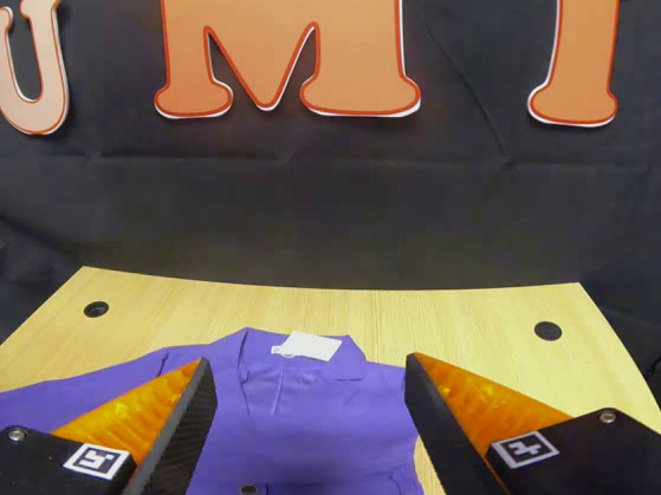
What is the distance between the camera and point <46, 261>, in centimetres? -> About 72.4 centimetres.
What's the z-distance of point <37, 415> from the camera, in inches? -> About 14.5 inches.
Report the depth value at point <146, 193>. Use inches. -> About 22.4 inches.
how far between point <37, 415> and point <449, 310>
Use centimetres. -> About 70.2 centimetres.
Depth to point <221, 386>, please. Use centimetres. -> About 47.9 centimetres.
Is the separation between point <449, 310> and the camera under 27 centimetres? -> Nope.
